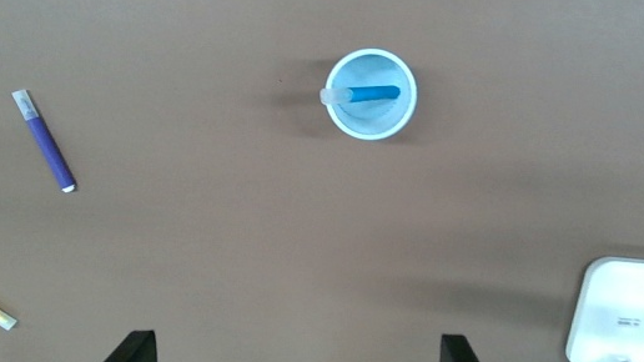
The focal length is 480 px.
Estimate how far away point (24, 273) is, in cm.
64.2
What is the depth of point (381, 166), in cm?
59.9
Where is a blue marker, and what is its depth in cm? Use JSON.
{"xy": [36, 124], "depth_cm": 57.8}
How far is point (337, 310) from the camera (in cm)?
65.3
